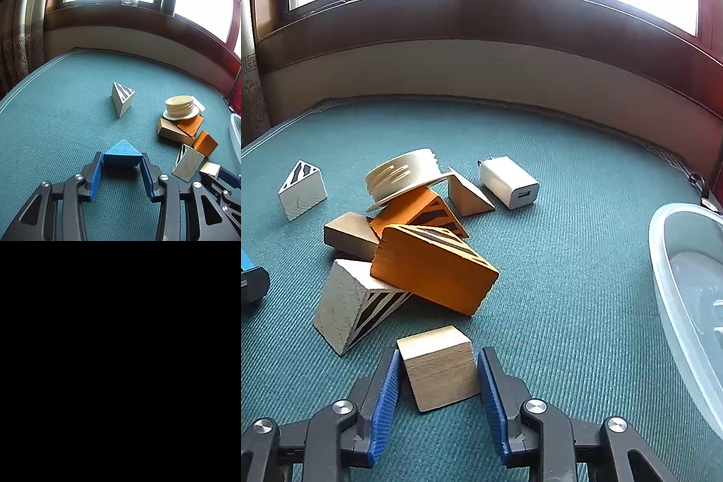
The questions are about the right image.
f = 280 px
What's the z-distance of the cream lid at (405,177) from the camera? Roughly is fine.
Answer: ~6 inches
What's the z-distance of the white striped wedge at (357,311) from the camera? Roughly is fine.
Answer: ~4 inches
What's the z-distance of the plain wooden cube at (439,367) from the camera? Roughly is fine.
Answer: ~4 inches
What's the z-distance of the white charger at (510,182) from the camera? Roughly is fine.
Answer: ~8 inches
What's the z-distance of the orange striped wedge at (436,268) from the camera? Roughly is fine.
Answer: ~5 inches
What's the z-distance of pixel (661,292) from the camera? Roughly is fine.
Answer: ~5 inches
